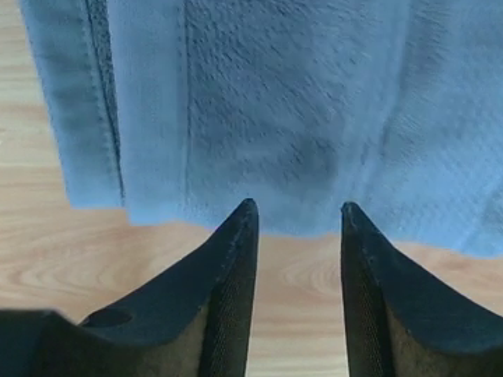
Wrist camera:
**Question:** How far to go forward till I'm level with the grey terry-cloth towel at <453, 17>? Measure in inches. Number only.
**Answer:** 1.5

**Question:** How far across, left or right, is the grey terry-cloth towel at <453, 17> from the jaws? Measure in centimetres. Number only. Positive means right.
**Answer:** 4.1

